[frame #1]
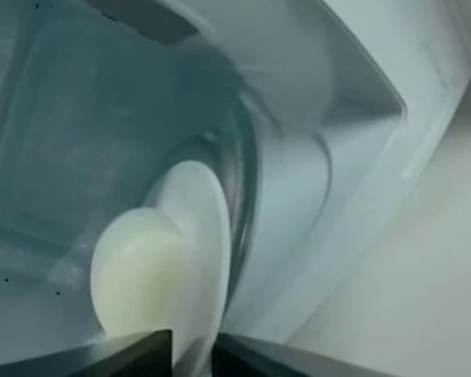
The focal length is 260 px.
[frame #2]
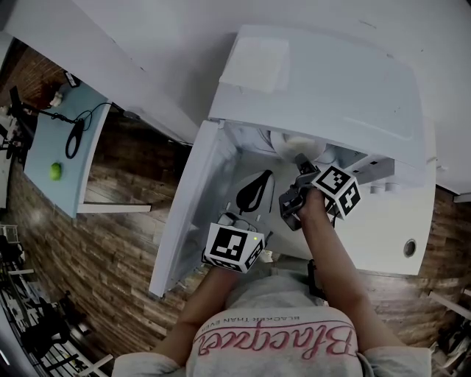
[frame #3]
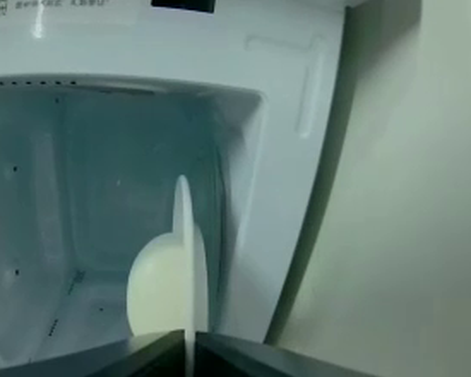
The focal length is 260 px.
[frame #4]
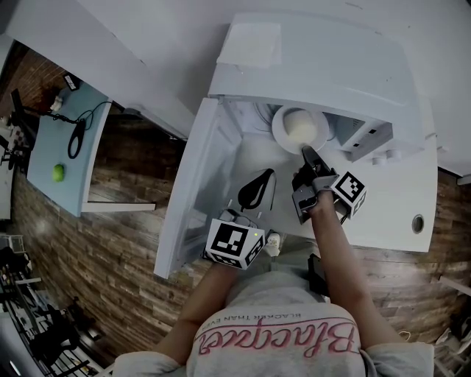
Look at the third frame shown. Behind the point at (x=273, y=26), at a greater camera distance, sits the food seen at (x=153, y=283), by 2 inches.
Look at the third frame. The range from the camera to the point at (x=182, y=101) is 13 inches.
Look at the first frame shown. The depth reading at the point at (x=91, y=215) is 12 inches.
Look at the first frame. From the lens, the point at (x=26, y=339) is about 7 inches away.
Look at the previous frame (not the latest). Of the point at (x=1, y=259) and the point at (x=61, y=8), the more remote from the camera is the point at (x=1, y=259).
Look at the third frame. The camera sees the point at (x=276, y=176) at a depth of 4 inches.
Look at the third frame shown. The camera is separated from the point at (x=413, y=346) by 3 inches.
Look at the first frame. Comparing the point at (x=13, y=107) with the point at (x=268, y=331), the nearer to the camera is the point at (x=268, y=331).
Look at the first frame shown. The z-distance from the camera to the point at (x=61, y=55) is 9 inches.
